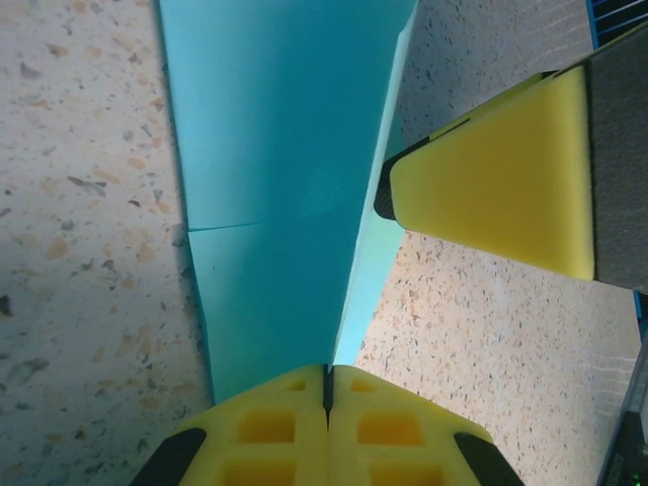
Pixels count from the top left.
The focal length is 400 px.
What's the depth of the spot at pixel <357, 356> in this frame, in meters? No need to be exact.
0.13 m.
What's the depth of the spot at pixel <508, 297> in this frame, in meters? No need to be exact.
0.21 m.
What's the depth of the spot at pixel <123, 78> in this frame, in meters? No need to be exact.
0.08 m.
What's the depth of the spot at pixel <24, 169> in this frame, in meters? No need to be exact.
0.07 m.
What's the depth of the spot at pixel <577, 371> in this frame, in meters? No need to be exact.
0.29 m.
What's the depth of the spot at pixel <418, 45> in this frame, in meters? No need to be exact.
0.17 m.
